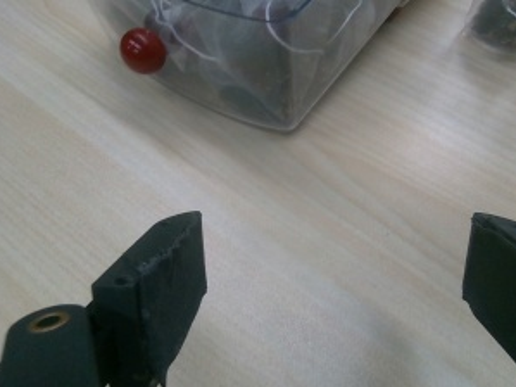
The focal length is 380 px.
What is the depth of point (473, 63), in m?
0.217
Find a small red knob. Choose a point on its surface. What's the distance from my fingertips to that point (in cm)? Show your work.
Where the fingertips would meet: pixel (329, 229), depth ~ 11.2 cm
Small red knob: pixel (144, 52), depth ~ 14.5 cm
Ahead = object depth - fingertip depth = 14.5 - 11.2 = 3.3 cm
Right of the fingertips ~ -6.9 cm
Down from the fingertips ~ -6.7 cm
Straight-line distance = sqrt(ahead**2 + right**2 + down**2) = sqrt(3.3**2 + (-6.9)**2 + (-6.7)**2) = 10.2 cm
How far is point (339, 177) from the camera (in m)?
0.163
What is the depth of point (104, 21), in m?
0.176
